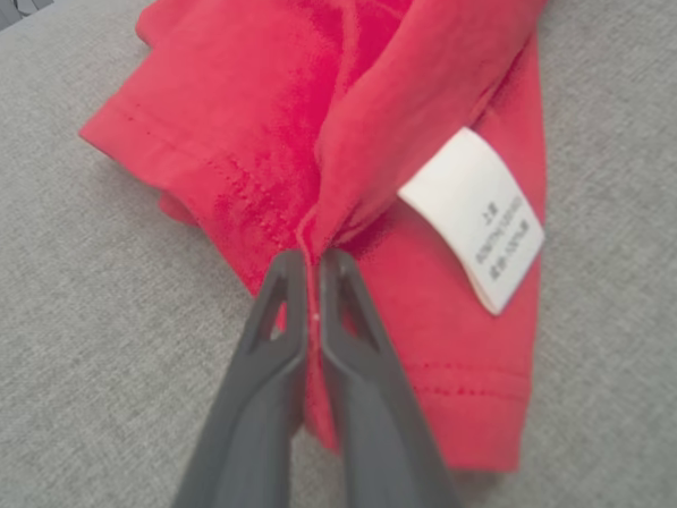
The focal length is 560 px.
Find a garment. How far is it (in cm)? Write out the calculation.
Position in the image: (323, 56)
Edges: (150, 51), (543, 130)
Apparent size = √((543 − 150)² + (130 − 51)²) = 401 px
Physical size ≈ 11.7 cm
Depth = focal length × physical size / apparent size = 560 × 11.7 / 401 = 16.3 cm
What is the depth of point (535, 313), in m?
0.117
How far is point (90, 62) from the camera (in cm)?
24.2
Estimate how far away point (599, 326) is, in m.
0.121
